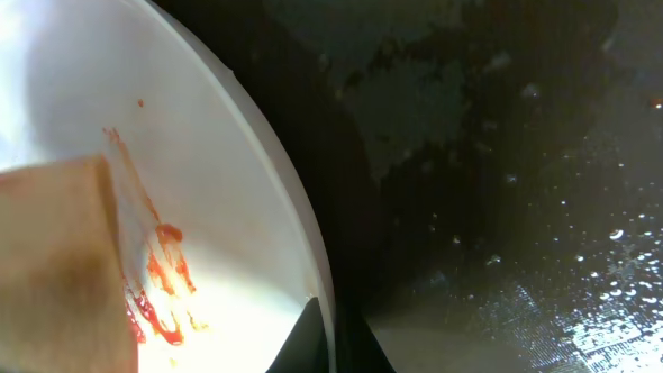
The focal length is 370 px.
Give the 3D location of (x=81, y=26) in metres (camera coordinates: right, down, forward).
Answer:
(-0.069, -0.044, 0.100)

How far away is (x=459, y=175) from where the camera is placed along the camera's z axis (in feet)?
0.25

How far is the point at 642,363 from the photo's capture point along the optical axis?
7.4 centimetres

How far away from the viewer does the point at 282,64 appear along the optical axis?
0.09m

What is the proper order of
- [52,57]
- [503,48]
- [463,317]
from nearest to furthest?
[503,48]
[463,317]
[52,57]

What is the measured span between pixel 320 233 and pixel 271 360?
4.9 centimetres

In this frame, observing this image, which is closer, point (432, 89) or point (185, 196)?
point (432, 89)

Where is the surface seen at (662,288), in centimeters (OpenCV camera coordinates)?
(6.3, 1.9, 6.9)

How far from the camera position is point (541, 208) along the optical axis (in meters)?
0.07

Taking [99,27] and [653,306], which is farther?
[99,27]

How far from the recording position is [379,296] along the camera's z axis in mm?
95

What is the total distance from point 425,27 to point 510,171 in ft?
0.11

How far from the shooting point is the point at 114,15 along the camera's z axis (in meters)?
0.09

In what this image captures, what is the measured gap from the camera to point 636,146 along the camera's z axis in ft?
0.21

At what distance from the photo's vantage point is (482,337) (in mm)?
87

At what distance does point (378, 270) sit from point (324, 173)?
0.092ft

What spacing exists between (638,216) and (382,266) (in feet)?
0.17

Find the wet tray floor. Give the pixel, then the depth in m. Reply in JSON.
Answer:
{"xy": [537, 185], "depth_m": 0.072}
